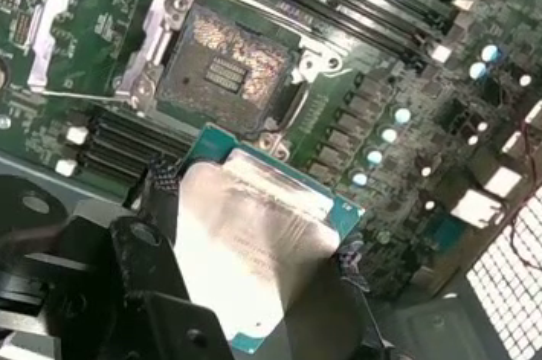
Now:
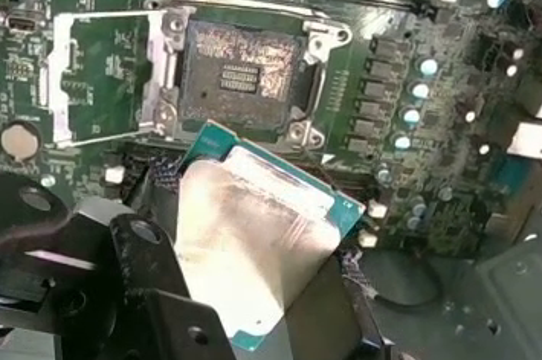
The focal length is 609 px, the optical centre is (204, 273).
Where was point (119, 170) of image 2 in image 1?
[82, 131]
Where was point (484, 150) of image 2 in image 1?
[430, 205]
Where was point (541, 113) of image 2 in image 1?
[488, 186]
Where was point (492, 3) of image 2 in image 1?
[472, 74]
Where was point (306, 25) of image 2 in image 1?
[302, 42]
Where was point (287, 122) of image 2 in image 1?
[259, 130]
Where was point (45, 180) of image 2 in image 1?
[0, 121]
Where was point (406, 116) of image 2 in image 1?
[370, 155]
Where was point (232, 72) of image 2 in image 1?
[220, 67]
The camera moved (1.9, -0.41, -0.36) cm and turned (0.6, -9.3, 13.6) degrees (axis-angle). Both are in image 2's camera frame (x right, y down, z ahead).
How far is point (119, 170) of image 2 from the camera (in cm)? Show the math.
In image 1: (82, 131)
Lens distortion: small
Corrected for the turn = (82, 131) rotated by (-0.6, 9.3, -13.6) degrees = (153, 161)
Parallax in x = 153 - 119 = 34 px
Pixels from centre = 153 - 204 = -51 px
Depth = (focal length × move right - pixels from centre × move ahead) / parallax = (609 × 1.9 - (-51) × (-0.36)) / 34 = (1157.1 - 18.36) / 34 = 1138.74 / 34 = 33.5 cm
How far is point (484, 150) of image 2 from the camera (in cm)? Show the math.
In image 1: (430, 205)
Lens distortion: small
Corrected for the turn = (430, 205) rotated by (-0.6, 9.3, -13.6) degrees = (525, 139)
Parallax in x = 525 - 484 = 41 px
Pixels from centre = 525 - 204 = 321 px
Depth = (focal length × move right - pixels from centre × move ahead) / parallax = (609 × 1.9 - 321 × (-0.36)) / 41 = (1157.1 - (-115.56)) / 41 = 1272.66 / 41 = 31.0 cm
